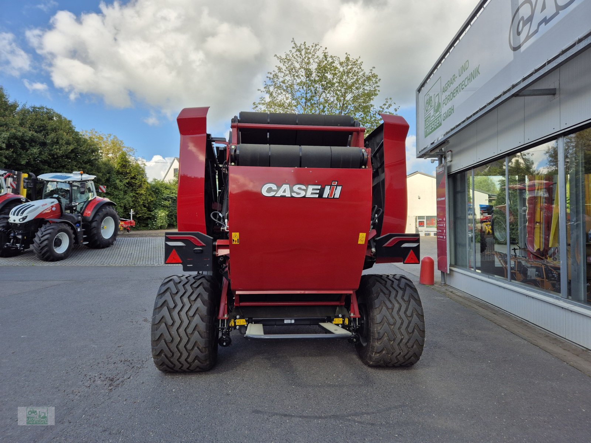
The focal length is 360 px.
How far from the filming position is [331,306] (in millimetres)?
3848

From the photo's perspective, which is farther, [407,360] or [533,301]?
[533,301]

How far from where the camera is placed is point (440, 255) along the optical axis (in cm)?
874

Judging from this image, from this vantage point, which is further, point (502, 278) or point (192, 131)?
point (502, 278)

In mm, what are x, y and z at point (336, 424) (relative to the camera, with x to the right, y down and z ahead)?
(308, 1518, 2707)

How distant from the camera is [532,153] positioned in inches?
221

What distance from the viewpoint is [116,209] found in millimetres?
23562

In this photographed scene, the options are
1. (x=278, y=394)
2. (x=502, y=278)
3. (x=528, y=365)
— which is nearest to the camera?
(x=278, y=394)

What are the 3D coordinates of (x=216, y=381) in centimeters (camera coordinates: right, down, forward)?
(-74, 150, 340)

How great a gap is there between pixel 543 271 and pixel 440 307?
1708mm

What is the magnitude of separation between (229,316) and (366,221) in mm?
1690

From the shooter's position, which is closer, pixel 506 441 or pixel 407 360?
pixel 506 441

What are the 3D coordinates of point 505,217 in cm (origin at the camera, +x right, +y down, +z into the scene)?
(381, -7, 657)

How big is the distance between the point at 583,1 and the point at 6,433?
6249 millimetres

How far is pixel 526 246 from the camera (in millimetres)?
6039

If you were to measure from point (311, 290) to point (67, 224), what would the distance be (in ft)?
38.5

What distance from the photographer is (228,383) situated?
3.36m

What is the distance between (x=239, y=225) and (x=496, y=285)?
5.44 meters

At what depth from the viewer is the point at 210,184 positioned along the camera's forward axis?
12.7ft

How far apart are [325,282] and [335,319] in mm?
533

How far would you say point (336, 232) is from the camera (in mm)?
3062

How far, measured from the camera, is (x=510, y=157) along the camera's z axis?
20.3 ft

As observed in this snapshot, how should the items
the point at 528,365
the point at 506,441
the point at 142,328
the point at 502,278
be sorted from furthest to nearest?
the point at 502,278 → the point at 142,328 → the point at 528,365 → the point at 506,441
